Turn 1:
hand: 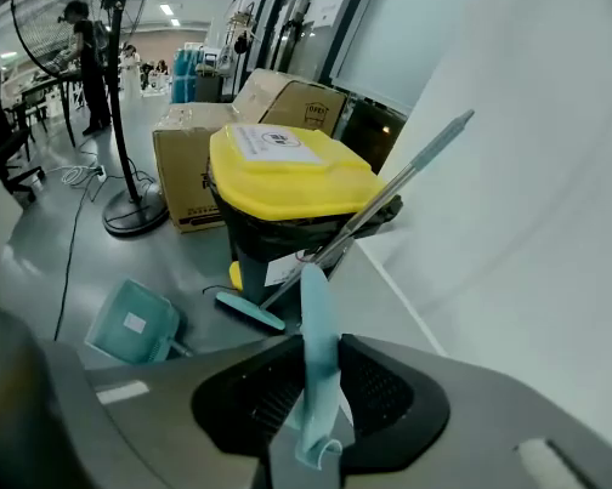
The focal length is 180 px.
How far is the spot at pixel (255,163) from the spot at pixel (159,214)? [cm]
83.9
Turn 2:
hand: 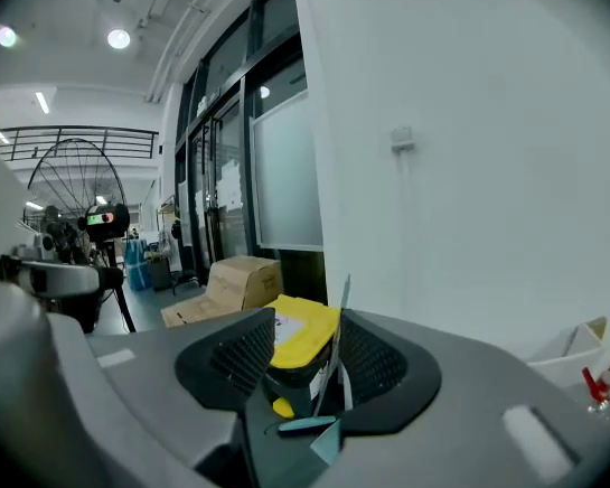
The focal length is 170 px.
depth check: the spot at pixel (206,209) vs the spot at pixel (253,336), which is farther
spot at pixel (206,209)
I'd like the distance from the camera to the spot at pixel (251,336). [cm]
7.9
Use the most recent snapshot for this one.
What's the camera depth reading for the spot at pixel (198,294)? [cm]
234.1
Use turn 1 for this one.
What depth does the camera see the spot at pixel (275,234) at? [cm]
31.3
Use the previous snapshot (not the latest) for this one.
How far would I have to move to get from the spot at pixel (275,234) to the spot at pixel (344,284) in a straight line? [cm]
17.4
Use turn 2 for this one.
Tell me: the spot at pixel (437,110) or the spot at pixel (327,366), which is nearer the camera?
spot at pixel (437,110)
